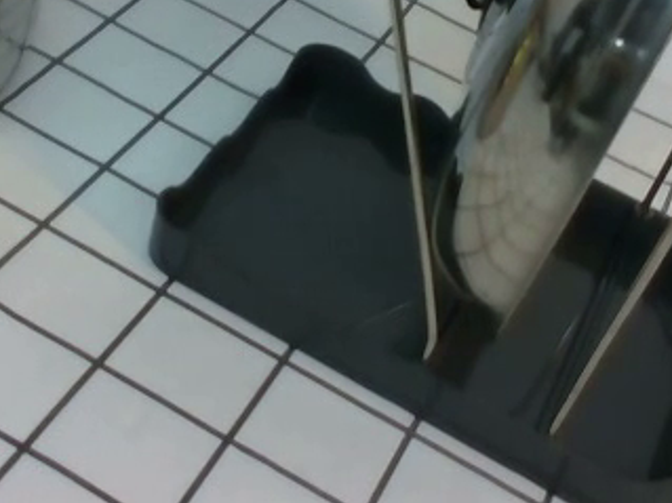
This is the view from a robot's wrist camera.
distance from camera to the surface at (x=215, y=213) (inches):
18.9
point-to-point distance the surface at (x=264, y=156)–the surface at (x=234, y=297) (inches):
3.4
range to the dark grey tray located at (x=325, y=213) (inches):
19.7
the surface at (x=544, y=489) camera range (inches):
17.1
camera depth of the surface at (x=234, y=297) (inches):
17.5
